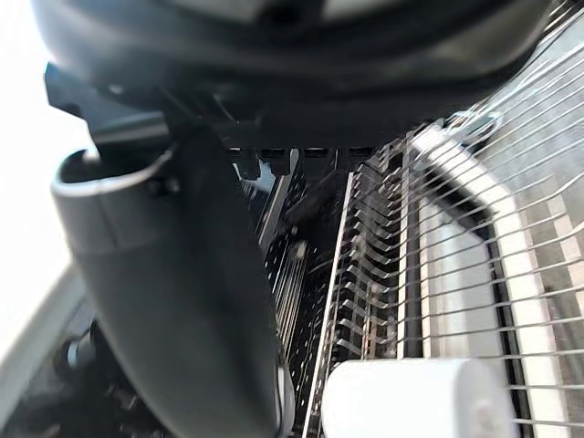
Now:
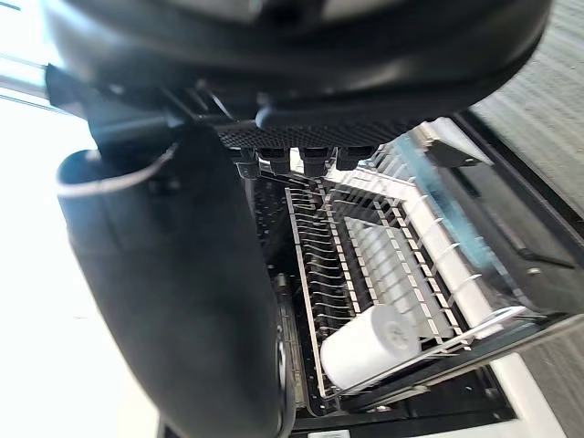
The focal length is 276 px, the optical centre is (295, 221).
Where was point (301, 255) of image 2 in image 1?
[343, 227]
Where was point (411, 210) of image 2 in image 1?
[501, 225]
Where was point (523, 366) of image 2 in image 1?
out of view
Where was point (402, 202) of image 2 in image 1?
[492, 211]
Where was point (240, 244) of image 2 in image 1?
on the gripper
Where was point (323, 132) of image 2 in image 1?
on the gripper
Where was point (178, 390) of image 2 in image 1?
on the gripper
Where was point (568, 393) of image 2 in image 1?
out of view
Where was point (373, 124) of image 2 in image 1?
on the gripper
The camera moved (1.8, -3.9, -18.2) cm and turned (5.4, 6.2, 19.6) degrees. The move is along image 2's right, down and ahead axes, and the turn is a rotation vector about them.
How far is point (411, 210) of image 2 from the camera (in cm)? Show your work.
Match in image 1: (501, 225)
Lens distortion: small
Corrected for the turn = (501, 225) rotated by (-5.4, -6.2, -19.6) degrees = (452, 190)
Shift in x = 452 − 411 = 41 px
Pixels from centre = 452 − 295 = 157 px
Depth = (focal length × move right − pixels from centre × move ahead) ÷ shift = (276 × 1.8 − 157 × (-18.2)) ÷ 41 = (496.8 − (-2857.4)) ÷ 41 = 3354.2 ÷ 41 = 81.8 cm
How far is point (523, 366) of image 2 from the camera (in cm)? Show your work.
Match in image 1: out of view, so can't triangulate
Depth ≈ 57.9 cm
